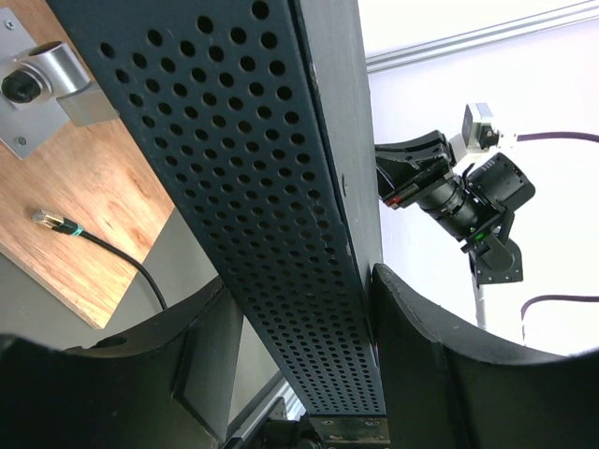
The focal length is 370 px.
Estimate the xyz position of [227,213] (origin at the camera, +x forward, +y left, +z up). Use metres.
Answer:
(0.095, 0.020, 0.003)

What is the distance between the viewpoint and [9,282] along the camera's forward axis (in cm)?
30.8

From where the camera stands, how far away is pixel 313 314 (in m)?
0.124

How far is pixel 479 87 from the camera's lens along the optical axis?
848 millimetres

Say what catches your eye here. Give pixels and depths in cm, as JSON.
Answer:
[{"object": "perforated side wall", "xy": [271, 188], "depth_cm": 8.7}, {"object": "silver fitting", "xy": [51, 79], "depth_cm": 29.9}]

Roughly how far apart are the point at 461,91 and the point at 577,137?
0.268 m

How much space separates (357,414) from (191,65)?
17.9cm

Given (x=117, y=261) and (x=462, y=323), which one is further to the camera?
(x=117, y=261)

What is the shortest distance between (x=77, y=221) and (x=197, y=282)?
0.748 feet

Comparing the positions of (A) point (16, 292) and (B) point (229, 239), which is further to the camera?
(A) point (16, 292)

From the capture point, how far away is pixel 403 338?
0.091 meters

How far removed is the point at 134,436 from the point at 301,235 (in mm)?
57

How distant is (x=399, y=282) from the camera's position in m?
0.120

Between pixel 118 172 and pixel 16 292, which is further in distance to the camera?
pixel 118 172

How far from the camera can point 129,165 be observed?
0.444 m

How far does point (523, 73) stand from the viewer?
2.696 ft

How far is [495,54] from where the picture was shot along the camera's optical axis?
0.834 m

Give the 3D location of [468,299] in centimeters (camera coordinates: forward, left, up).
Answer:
(87.0, -39.3, -17.9)
